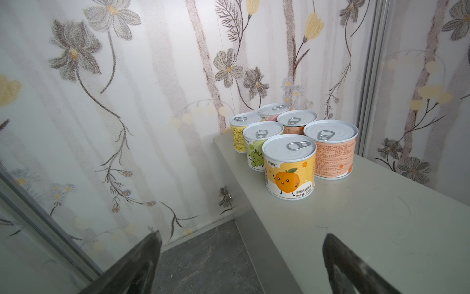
Query: How long is the yellow peach can at (289, 150) physically? Measure in millimeters.
Result: 95mm.
Query: the yellow peach can at (289, 150) how wide
Measure in millimeters.
Result: 66mm.
Query: depth of the pink-orange can at (333, 134)
Measure in millimeters.
Result: 245mm.
